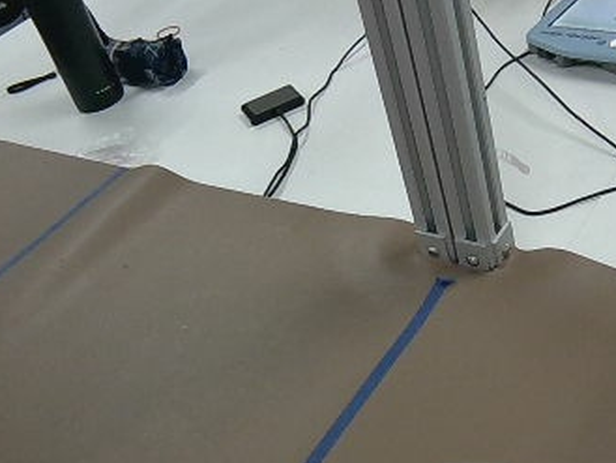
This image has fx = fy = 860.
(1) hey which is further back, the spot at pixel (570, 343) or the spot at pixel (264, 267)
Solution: The spot at pixel (264, 267).
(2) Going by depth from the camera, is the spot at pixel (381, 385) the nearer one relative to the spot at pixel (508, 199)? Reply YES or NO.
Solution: YES.
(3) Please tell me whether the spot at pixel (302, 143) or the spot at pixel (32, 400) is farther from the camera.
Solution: The spot at pixel (302, 143).
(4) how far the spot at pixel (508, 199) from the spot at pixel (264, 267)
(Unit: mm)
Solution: 286 millimeters.
